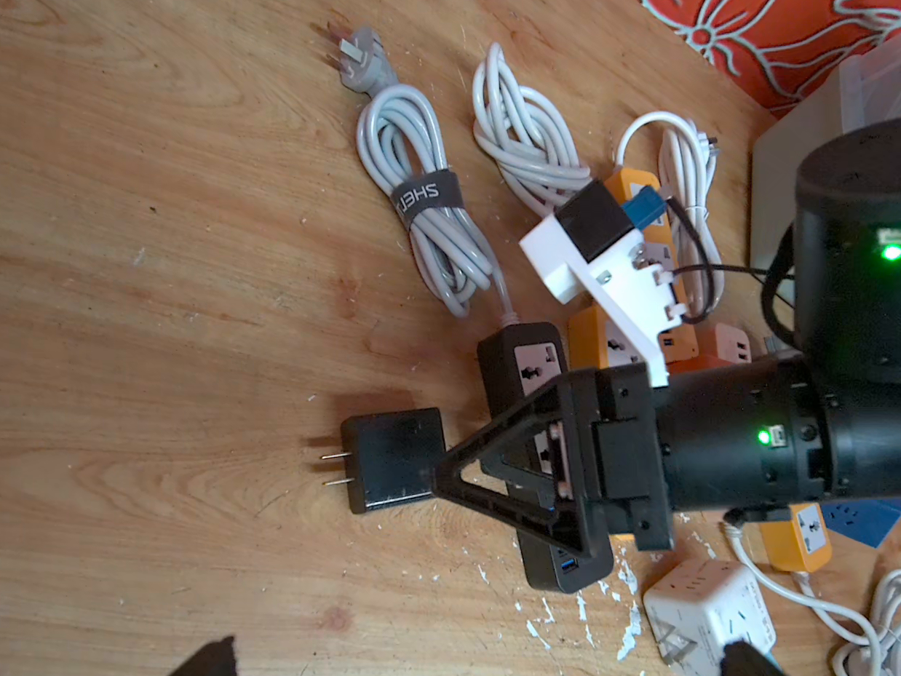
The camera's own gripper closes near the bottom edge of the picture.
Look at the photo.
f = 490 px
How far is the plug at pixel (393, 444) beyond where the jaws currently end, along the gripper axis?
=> 156 millimetres
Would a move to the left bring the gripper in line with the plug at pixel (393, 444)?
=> Yes
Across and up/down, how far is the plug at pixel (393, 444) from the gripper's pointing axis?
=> Left: 41 millimetres, down: 54 millimetres
